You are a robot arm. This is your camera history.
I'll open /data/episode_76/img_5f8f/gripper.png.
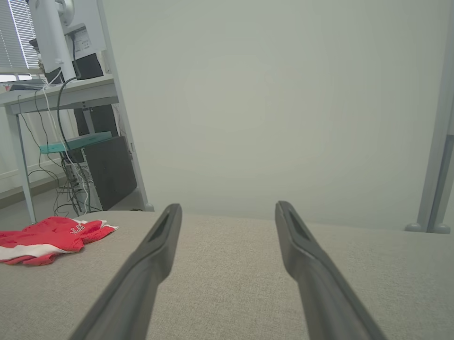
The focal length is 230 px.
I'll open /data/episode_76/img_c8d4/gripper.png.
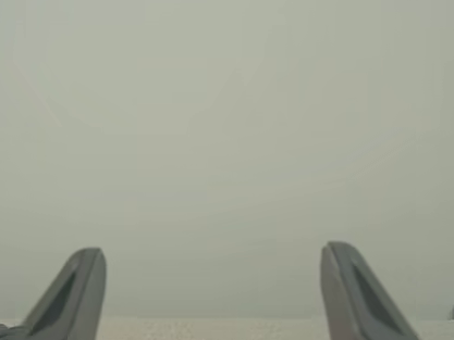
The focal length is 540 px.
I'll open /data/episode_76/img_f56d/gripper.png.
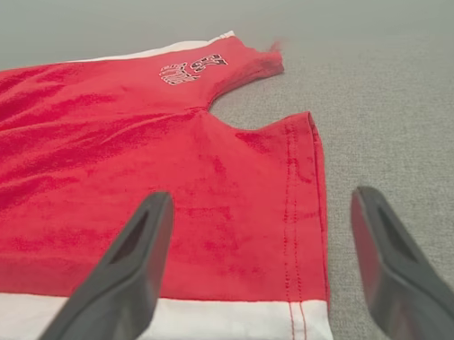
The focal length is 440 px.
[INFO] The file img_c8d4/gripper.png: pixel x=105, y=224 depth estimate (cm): 80
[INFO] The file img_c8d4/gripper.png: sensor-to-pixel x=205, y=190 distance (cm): 77
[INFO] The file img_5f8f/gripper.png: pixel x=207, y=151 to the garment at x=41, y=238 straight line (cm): 52
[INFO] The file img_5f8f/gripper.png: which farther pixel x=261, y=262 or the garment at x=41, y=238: garment at x=41, y=238
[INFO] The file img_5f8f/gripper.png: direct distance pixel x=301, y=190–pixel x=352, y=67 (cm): 35
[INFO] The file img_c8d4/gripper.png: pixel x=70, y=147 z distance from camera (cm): 79
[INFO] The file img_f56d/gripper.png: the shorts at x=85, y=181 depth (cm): 29
